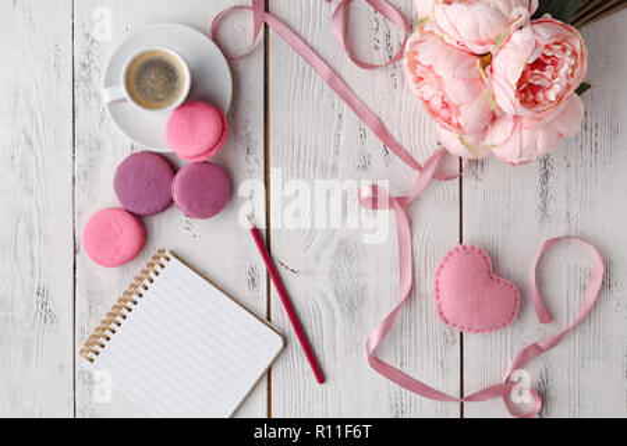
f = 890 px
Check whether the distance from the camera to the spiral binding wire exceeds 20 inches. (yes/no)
yes
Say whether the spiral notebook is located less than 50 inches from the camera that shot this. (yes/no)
yes
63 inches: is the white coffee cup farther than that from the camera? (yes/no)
no
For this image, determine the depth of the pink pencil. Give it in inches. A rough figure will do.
The camera is 32 inches from the pink pencil.
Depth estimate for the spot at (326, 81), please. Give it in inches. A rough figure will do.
32 inches, roughly.
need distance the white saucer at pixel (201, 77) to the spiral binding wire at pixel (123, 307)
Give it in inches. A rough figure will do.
It comes to 9 inches.
